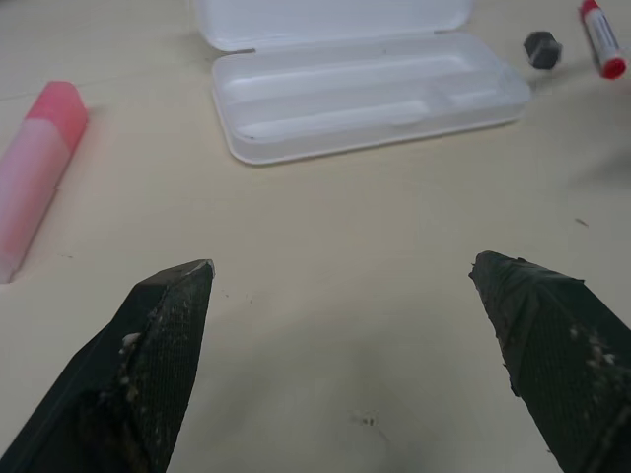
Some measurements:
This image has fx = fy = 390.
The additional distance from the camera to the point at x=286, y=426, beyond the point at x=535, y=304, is 6.3 centimeters.
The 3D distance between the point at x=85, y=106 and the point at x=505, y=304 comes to 27.0 centimeters.
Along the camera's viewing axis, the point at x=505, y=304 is 8.7 centimeters out.
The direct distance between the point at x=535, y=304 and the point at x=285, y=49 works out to 25.5 centimeters.
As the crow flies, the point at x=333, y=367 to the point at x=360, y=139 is 13.4 centimeters.
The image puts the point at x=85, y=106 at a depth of 24.9 centimeters.
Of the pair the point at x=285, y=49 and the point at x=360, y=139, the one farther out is the point at x=285, y=49.
